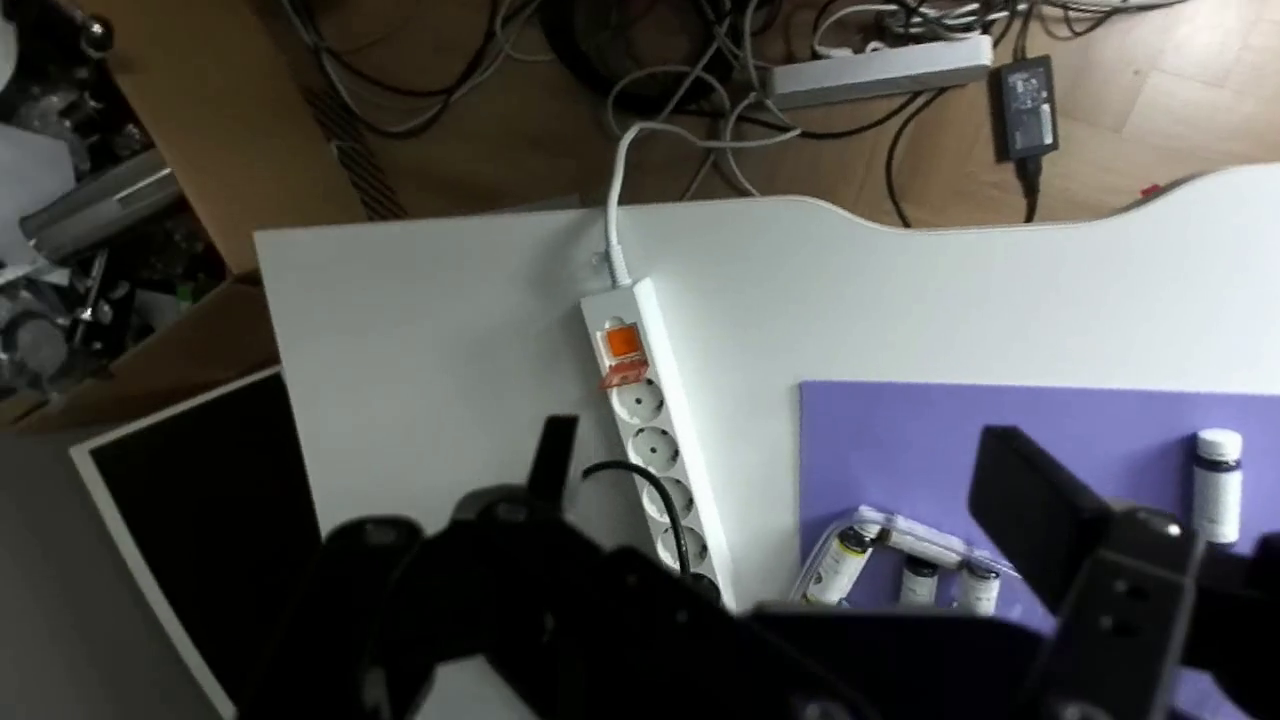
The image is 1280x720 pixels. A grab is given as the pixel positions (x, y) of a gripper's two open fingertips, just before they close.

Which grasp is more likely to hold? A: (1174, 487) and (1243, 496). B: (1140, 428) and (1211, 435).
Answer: A

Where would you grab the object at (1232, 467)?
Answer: [[1169, 474], [1246, 473]]

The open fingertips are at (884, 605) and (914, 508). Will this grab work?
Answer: Yes

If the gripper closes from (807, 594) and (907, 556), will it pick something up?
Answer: No

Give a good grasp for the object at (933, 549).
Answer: [[887, 604], [898, 500]]

